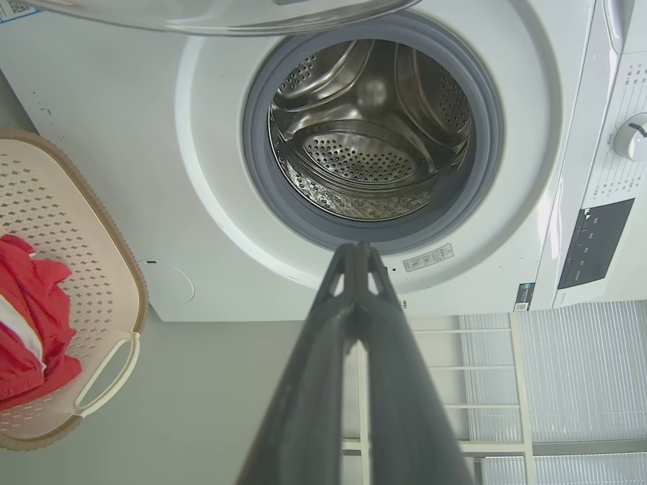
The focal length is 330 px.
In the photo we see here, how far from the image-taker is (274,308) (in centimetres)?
62.5

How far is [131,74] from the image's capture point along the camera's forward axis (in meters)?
0.412

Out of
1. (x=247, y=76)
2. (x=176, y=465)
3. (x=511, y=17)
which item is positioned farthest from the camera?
(x=176, y=465)

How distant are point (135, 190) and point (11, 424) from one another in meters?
0.312

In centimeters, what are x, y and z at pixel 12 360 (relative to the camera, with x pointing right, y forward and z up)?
(-31.5, 35.6, -11.9)

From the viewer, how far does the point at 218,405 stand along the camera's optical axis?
924mm

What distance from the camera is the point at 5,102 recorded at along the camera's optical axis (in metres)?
0.463

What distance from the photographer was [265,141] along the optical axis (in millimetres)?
461

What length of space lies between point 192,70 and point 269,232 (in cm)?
24.6

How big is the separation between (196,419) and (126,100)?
72.7cm

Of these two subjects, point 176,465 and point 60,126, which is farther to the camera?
point 176,465

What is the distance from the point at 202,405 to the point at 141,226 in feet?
1.719

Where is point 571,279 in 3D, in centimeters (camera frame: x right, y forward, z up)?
(40.2, 49.1, -6.2)

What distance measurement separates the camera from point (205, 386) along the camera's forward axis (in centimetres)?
87.9

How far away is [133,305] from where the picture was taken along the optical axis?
0.501 metres

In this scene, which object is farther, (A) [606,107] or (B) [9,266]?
(B) [9,266]

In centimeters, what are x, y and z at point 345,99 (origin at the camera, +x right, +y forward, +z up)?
(5.0, 76.0, 33.5)

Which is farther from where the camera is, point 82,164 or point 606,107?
point 82,164

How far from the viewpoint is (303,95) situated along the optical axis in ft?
2.511

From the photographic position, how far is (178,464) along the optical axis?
0.758 metres

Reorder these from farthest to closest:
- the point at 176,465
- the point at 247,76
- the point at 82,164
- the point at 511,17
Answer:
the point at 176,465 → the point at 82,164 → the point at 247,76 → the point at 511,17

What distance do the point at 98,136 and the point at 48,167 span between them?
93 millimetres

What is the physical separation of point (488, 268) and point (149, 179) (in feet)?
1.720
